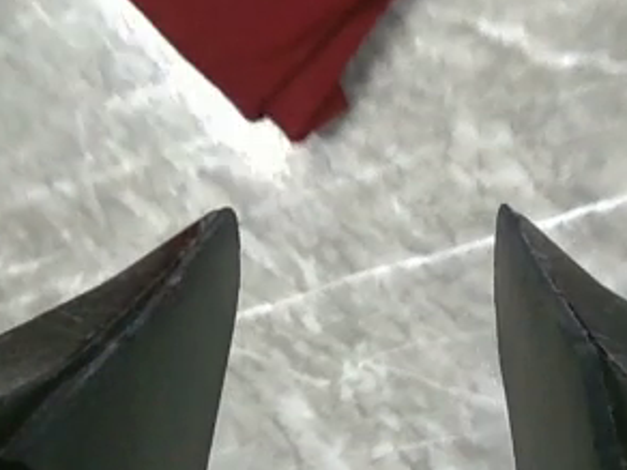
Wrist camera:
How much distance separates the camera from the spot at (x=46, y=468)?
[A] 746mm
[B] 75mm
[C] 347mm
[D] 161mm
[B]
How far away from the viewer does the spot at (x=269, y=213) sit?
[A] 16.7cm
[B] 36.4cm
[B]
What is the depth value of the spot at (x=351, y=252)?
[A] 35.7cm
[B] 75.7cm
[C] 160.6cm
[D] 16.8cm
[A]
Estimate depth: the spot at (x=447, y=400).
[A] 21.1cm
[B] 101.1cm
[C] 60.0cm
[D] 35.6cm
[D]
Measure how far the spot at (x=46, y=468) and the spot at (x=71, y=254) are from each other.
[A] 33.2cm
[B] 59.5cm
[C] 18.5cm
[A]
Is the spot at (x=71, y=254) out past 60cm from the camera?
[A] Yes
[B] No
[B]
